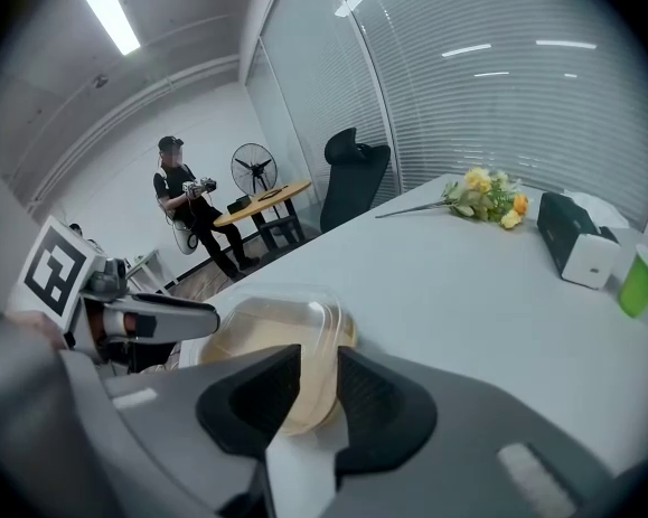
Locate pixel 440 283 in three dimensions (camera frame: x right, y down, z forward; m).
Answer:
(0.150, 0.031, 0.194)

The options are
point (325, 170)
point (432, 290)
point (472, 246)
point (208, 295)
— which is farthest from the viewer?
point (208, 295)

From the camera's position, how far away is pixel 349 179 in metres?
0.84

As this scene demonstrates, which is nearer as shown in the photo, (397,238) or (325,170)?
(397,238)

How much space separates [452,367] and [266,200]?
54.02 inches

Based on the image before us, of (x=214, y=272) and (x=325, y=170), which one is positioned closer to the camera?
(x=325, y=170)

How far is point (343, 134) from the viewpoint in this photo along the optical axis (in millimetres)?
726

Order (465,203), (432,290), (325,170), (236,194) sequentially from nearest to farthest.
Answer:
(432,290) < (465,203) < (325,170) < (236,194)

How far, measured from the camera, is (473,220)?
27.4 cm

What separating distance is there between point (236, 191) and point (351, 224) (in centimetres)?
255.3

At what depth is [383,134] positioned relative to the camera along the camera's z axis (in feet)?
2.46

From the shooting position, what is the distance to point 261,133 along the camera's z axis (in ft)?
7.02

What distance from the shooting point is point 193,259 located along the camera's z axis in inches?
94.20

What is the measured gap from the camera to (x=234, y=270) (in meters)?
1.81

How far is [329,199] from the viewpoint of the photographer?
3.342 feet

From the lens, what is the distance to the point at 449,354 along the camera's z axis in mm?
126

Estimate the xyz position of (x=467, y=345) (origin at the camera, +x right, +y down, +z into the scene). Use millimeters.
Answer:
(139, 81, 124)

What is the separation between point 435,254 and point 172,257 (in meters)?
3.33

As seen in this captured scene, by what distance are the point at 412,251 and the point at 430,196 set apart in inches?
10.97

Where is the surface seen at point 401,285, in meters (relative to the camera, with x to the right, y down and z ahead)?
(0.103, 0.035, 0.213)

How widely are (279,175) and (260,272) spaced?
8.321 feet

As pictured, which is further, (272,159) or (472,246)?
(272,159)

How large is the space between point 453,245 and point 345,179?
0.76 metres
